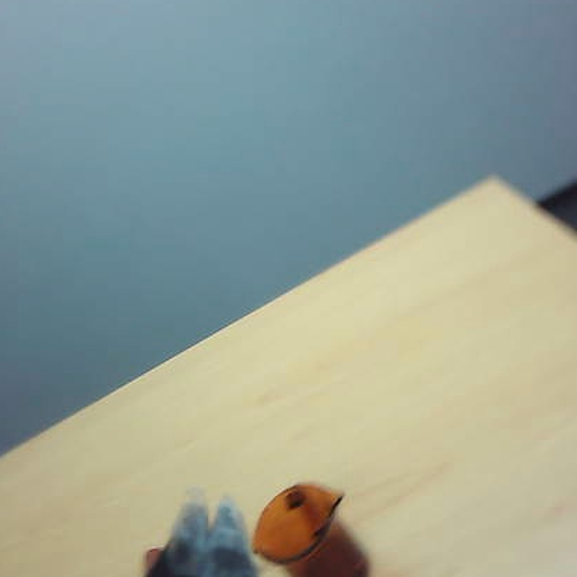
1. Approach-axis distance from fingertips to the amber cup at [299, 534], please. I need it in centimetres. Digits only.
22.2
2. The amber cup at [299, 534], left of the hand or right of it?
right
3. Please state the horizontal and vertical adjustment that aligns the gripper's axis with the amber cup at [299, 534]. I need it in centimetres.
right by 2.4; down by 30.9
